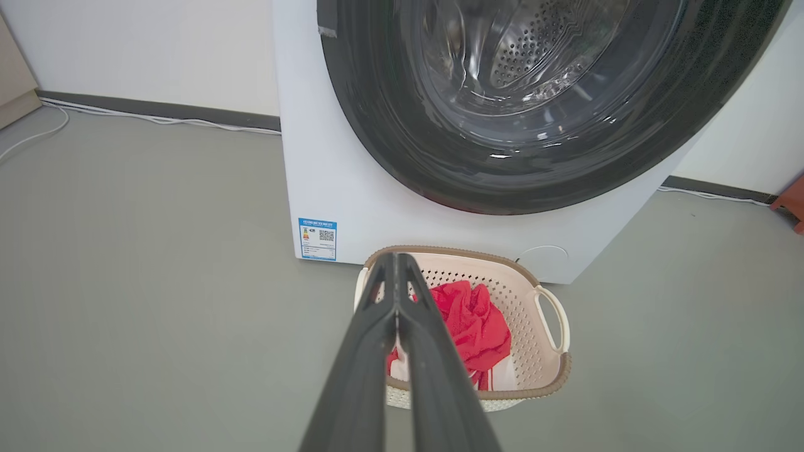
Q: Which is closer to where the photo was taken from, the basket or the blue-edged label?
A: The basket.
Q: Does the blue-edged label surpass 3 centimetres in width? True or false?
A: True.
